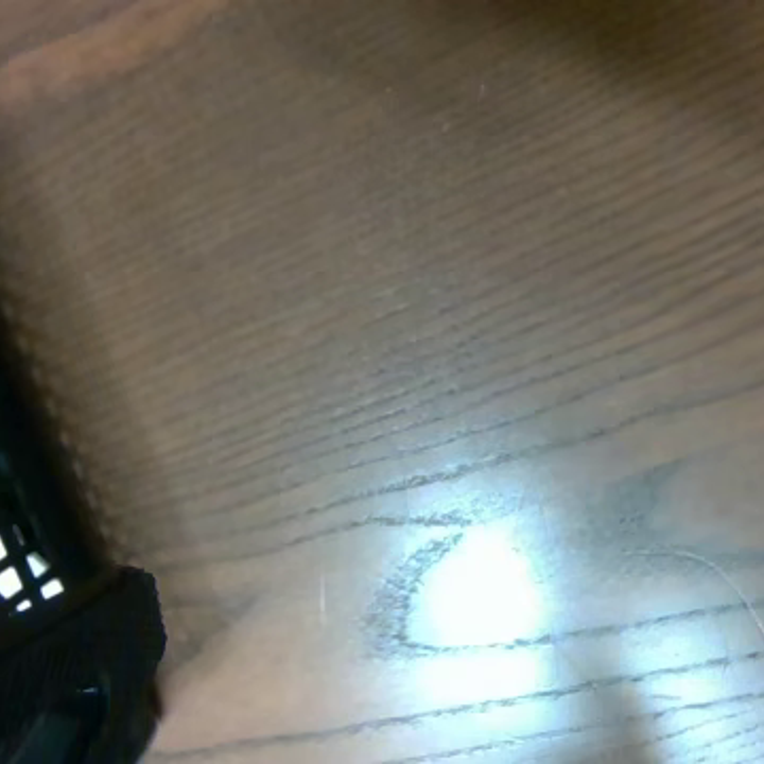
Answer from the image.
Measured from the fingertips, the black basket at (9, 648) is 5 cm away.
